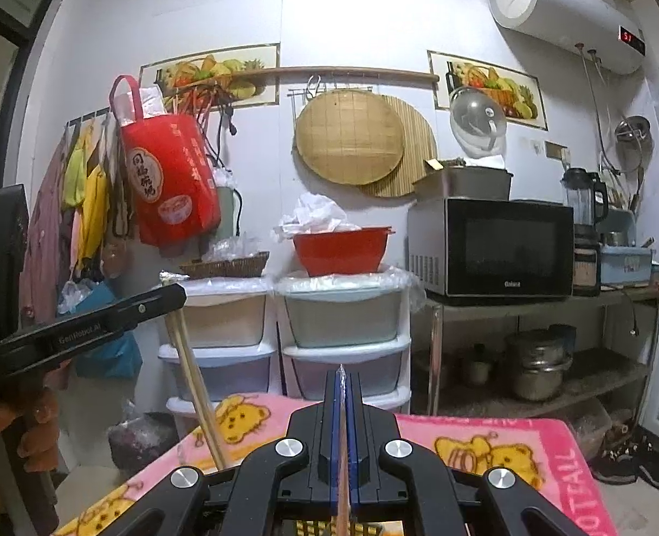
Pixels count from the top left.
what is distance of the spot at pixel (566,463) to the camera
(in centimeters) Close to 40.6 cm.
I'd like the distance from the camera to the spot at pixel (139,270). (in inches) That's 42.4 in.
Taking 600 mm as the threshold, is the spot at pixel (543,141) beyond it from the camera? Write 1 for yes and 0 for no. 1
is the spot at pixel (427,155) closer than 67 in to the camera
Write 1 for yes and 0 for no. 1
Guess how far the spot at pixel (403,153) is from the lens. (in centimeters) Close to 112.1 cm.
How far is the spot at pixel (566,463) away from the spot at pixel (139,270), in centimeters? Just about 135.0 cm.
